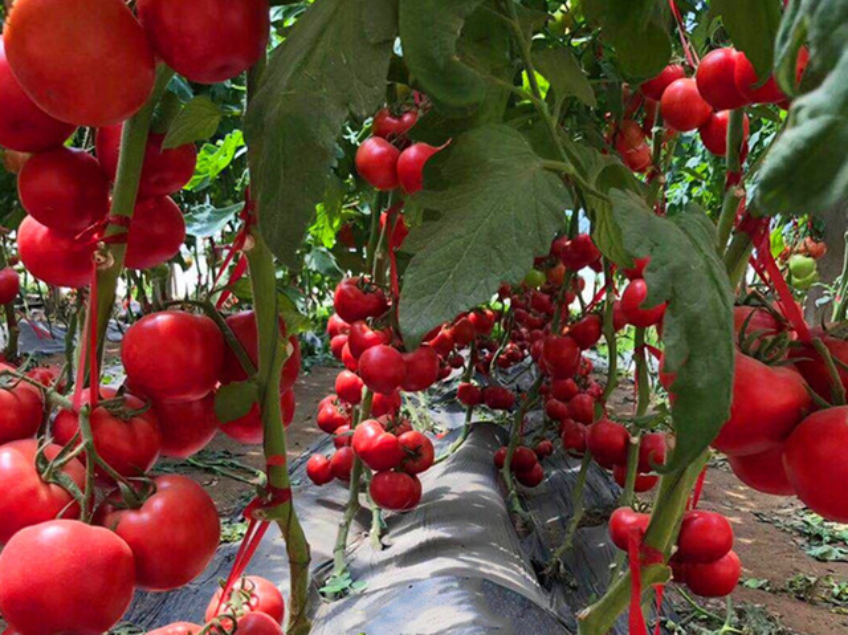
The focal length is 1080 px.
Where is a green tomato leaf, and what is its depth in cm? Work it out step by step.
Pixel: (687, 314)
Edges: (636, 195), (710, 442)
Apparent size = √((710 - 636)² + (442 - 195)²) = 258 px
Actual size ≈ 14.5 cm
Depth = focal length × actual size / apparent size = 1080 × 14.5 / 258 = 60.7 cm
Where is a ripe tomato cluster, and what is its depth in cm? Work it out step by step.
Pixel: (690, 549)
Edges: (610, 517), (741, 572)
Apparent size = √((741 - 610)² + (572 - 517)²) = 142 px
Actual size ≈ 15.0 cm
Depth = focal length × actual size / apparent size = 1080 × 15.0 / 142 = 114.1 cm
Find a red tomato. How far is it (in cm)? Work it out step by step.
Pixel: (171, 542)
Edges: (141, 587), (192, 481)
Apparent size = √((192 - 141)² + (587 - 481)²) = 118 px
Actual size ≈ 8.0 cm
Depth = focal length × actual size / apparent size = 1080 × 8.0 / 118 = 73.2 cm
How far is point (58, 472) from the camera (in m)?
0.71
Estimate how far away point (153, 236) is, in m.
0.84
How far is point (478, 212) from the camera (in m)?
0.70
